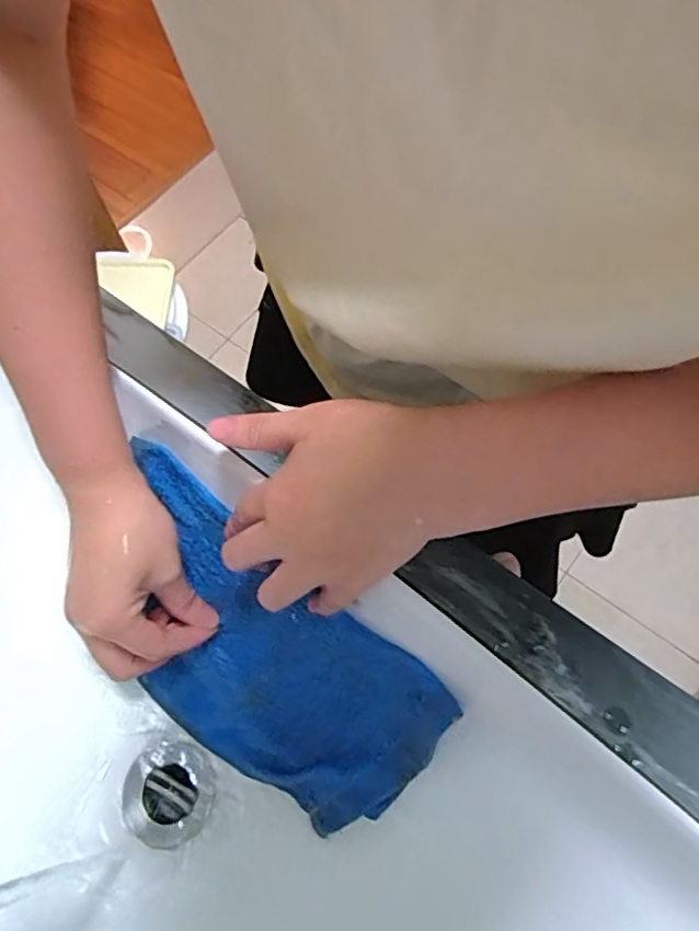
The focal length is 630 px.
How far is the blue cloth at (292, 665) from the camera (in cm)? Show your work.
Opposite edges: (130, 442), (459, 717)
Physical size ≈ 25.7 cm
Size in pixels = √((459 − 130)² + (717 − 442)²) = 429 px
Depth = focal length × physical size ÷ size in pixels = 630 × 25.7 ÷ 429 = 37.7 cm
